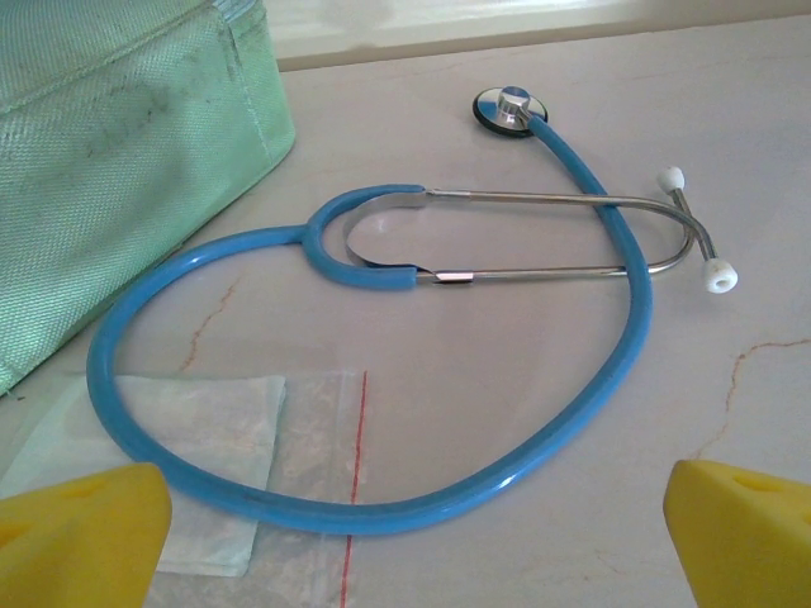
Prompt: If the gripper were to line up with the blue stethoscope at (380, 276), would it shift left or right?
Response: left

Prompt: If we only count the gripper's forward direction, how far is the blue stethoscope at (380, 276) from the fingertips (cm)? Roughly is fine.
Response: 13 cm

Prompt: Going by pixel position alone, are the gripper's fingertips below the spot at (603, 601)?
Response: no

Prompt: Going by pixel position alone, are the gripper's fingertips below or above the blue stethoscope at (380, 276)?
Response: below

